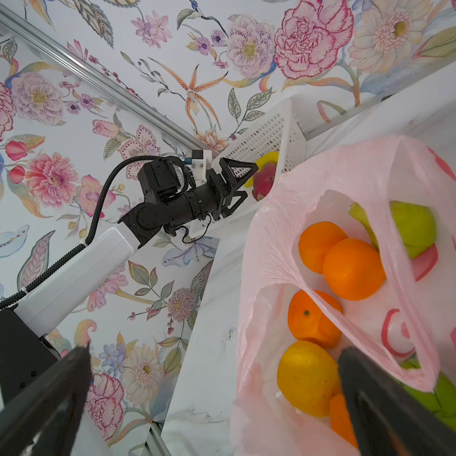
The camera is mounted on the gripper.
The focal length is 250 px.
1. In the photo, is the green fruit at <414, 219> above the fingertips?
Yes
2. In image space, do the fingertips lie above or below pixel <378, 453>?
Above
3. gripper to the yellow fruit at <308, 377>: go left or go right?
right
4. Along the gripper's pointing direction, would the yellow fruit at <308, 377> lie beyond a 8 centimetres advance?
Yes
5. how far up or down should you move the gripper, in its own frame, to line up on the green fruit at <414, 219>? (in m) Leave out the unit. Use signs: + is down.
0.043
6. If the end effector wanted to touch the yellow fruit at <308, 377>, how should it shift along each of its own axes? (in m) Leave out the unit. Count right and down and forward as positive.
0.113, 0.207, 0.133
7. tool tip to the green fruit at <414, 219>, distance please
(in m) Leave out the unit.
0.308
